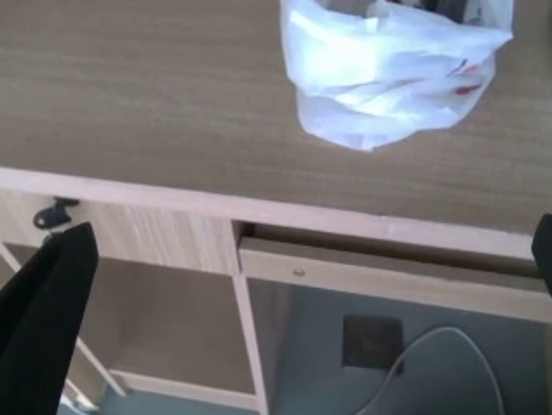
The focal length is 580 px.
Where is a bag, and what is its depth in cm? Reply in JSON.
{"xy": [389, 67], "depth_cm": 36.1}
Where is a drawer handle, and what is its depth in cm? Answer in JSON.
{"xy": [56, 211], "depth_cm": 43.8}
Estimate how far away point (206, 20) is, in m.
0.488
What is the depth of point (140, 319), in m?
0.937
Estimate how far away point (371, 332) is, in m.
1.014
